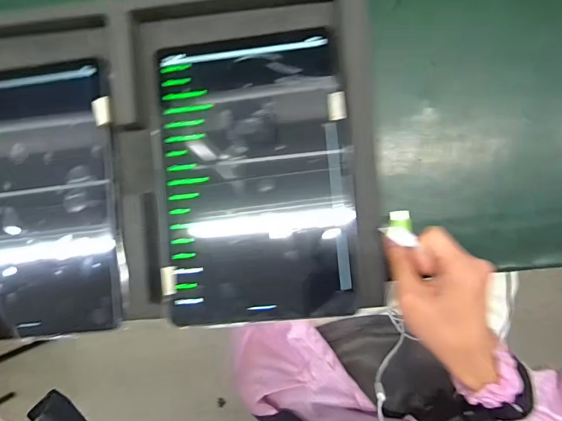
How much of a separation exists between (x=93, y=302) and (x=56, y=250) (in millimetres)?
58

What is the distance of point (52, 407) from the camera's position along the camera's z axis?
0.348m

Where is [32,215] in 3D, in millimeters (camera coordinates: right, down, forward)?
(-231, 4, 352)

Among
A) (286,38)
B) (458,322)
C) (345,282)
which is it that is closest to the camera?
(458,322)

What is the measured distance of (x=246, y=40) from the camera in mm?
361

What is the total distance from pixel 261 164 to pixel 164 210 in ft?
0.318

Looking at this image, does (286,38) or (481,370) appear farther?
(286,38)

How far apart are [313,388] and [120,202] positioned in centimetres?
31.6

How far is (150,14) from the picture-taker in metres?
0.341

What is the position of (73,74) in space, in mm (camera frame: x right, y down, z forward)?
(-195, -128, 357)

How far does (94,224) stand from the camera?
13.60 inches

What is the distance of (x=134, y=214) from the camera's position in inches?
13.60

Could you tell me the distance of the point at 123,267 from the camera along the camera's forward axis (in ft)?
1.130

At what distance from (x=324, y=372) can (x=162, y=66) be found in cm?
39.4

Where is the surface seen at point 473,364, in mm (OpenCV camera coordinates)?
(148, 118, 291)

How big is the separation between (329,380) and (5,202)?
40.1cm

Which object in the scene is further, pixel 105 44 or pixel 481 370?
pixel 105 44

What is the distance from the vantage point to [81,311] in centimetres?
34.3

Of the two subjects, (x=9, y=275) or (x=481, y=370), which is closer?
(x=481, y=370)

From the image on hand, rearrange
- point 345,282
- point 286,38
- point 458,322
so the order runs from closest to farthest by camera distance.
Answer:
point 458,322 < point 345,282 < point 286,38

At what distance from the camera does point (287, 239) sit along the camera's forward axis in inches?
12.92

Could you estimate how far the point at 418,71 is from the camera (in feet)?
1.148

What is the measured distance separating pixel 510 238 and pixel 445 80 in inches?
6.53
